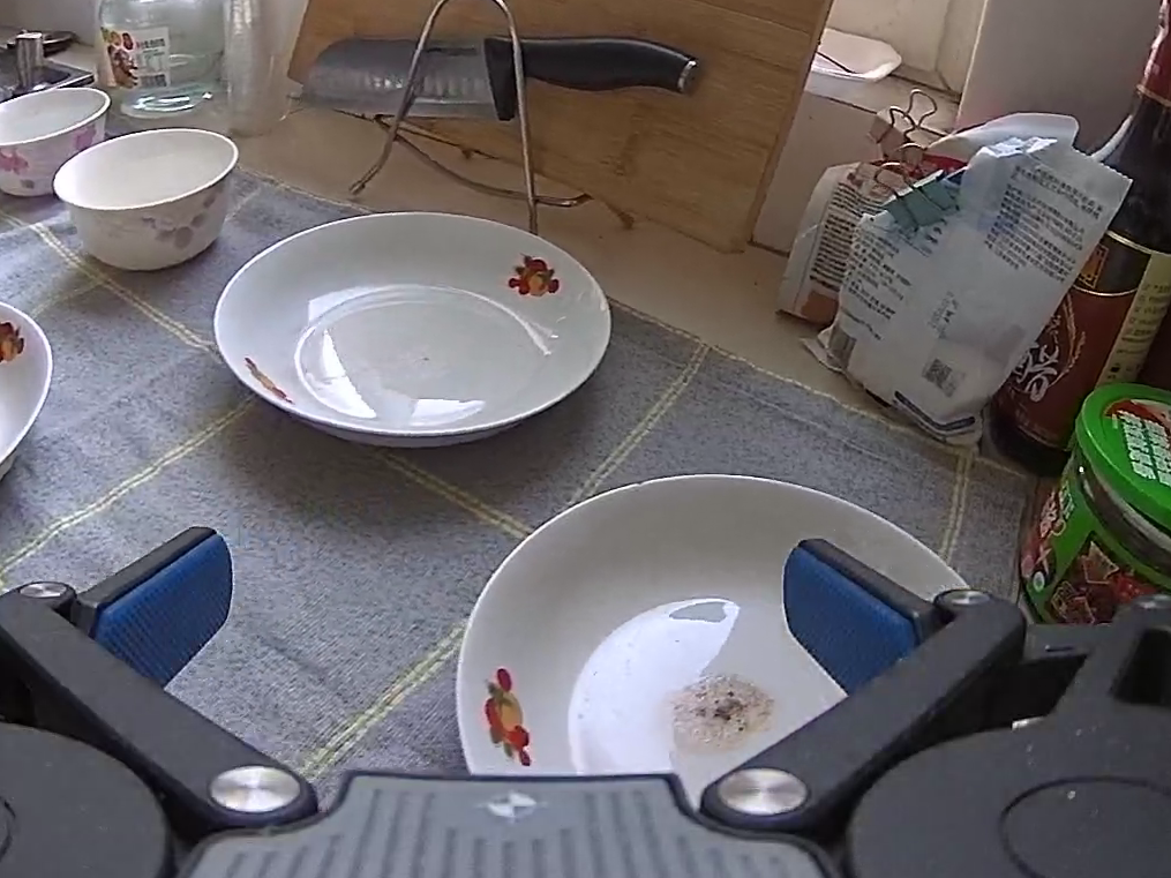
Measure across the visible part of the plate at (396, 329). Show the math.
Real size ≈ 17.8 cm
Edge pixels: (215, 329), (609, 329)
Size in pixels = 609 - 215 = 394 px
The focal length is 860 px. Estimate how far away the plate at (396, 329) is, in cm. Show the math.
Depth = focal length * real size / size in pixels = 860 * 17.8 / 394 = 38.9 cm
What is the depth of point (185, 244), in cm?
44.8
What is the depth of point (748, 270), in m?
0.501
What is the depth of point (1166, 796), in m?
0.044
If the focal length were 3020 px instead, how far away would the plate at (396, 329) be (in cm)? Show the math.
Depth = focal length * real size / size in pixels = 3020 * 17.8 / 394 = 136.4 cm
